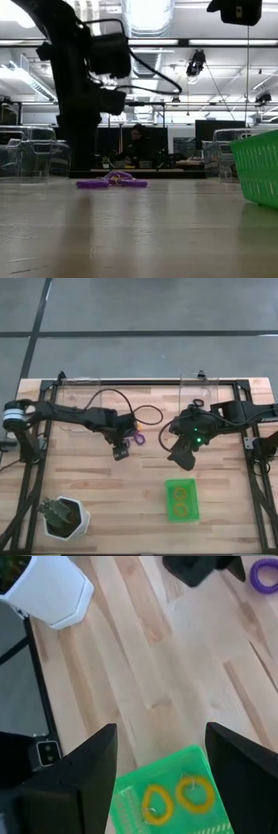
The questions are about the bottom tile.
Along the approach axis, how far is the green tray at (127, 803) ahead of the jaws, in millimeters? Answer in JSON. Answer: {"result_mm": 196}
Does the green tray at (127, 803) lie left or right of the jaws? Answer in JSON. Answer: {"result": "left"}
